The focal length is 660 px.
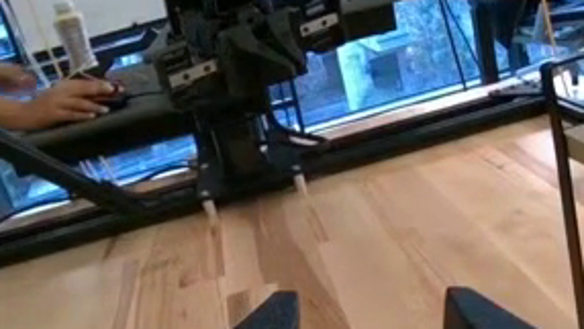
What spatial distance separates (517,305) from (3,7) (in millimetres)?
3307

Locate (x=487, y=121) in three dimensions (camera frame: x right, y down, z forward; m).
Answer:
(0.236, -0.051, 0.798)

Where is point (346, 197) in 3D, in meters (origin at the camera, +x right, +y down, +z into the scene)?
(0.058, 0.035, 0.704)

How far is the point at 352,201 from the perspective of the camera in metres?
0.688

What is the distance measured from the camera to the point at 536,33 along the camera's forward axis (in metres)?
2.763

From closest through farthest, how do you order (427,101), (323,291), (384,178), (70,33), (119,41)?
(323,291) → (384,178) → (427,101) → (70,33) → (119,41)

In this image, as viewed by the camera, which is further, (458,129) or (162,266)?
(458,129)

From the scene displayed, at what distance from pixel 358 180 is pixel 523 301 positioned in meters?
0.314

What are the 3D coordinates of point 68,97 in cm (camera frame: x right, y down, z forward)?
(-39.4, -11.8, 118.6)

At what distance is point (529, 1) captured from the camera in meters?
2.475

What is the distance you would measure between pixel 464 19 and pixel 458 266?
8.805 feet

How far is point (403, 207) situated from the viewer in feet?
2.117

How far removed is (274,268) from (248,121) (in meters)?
0.223

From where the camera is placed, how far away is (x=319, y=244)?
0.611 meters

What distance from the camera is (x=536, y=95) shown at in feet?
2.640

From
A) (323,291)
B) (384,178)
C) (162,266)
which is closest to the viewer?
(323,291)

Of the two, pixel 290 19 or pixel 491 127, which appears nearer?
pixel 290 19

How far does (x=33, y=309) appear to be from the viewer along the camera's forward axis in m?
0.630

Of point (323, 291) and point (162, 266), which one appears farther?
point (162, 266)

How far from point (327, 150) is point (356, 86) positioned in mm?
2548

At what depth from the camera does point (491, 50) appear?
283.8 centimetres

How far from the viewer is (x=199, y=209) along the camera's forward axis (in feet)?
2.548

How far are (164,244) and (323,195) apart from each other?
179 millimetres
